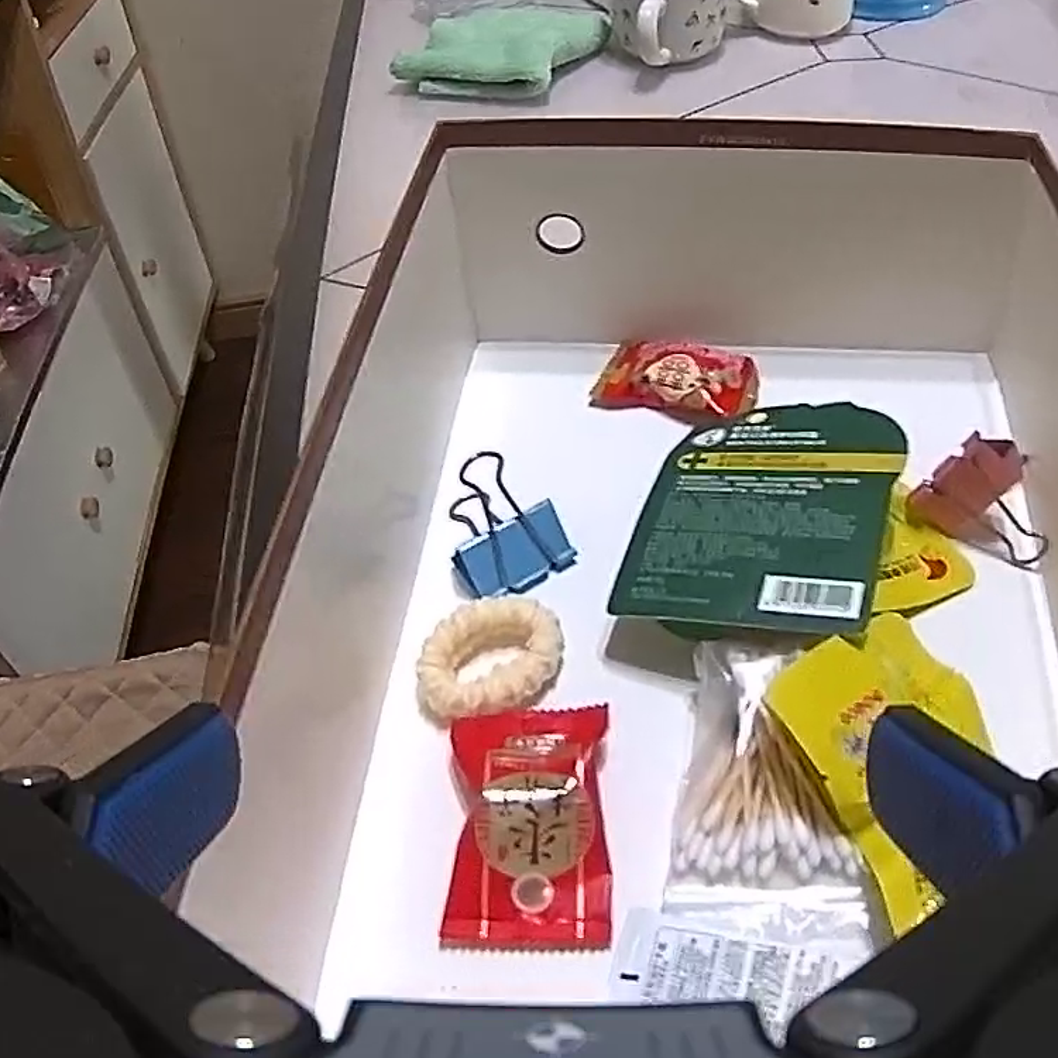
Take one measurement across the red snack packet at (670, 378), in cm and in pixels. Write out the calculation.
Actual size ~ 6.7 cm
Edges: (603, 368), (756, 393)
Apparent size = sqrt((756 - 603)**2 + (393 - 368)**2) = 155 px
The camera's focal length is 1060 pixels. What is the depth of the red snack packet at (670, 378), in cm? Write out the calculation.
Distance = focal length * actual size / apparent size = 1060 * 6.7 / 155 = 45.8 cm
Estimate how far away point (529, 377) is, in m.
0.47
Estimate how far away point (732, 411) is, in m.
0.43
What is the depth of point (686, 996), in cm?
27.0
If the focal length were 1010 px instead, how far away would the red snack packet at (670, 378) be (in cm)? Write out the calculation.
Distance = focal length * actual size / apparent size = 1010 * 6.7 / 155 = 43.7 cm
